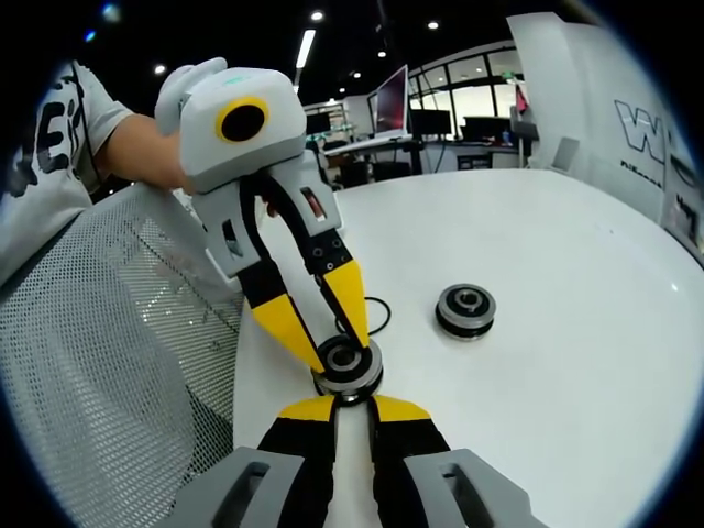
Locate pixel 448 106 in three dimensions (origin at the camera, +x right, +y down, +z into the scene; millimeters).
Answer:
(1582, -2931, 2837)

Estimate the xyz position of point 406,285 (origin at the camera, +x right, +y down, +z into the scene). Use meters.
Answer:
(0.046, 0.004, 0.200)

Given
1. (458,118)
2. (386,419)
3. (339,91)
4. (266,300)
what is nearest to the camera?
(386,419)

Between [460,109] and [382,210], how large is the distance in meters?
3.888

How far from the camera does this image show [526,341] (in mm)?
126

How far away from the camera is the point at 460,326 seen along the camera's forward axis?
0.439ft

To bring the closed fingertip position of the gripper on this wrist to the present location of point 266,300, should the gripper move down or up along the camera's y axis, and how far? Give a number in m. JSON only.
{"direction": "up", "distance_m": 0.052}

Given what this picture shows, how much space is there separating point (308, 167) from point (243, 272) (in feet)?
0.253

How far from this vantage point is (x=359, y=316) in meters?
0.125

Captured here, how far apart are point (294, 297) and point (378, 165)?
7.406 ft

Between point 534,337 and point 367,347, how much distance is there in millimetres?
121

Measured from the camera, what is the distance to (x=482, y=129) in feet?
6.259

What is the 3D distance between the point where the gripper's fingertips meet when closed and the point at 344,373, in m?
0.017

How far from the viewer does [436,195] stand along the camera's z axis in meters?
0.404

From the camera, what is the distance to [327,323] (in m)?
0.179

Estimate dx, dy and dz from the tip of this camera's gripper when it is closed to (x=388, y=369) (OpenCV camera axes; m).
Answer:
(0.018, -0.007, 0.011)

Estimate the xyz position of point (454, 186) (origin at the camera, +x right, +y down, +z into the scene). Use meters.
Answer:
(0.223, -0.209, 0.448)

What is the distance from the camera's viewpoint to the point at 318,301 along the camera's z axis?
202 mm

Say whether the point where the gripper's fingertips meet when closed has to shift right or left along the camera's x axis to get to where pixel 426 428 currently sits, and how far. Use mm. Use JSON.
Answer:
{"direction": "right", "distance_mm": 24}

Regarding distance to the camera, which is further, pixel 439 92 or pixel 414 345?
pixel 439 92

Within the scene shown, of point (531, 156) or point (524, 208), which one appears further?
point (531, 156)

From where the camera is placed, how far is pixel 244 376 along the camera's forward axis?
14.7 cm

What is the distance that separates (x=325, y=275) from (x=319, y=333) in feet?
0.217

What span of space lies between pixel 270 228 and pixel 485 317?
37.6 centimetres

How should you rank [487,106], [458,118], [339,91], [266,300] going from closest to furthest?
[266,300]
[487,106]
[458,118]
[339,91]

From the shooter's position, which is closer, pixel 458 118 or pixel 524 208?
pixel 524 208

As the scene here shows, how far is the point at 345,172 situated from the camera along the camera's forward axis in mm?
2836
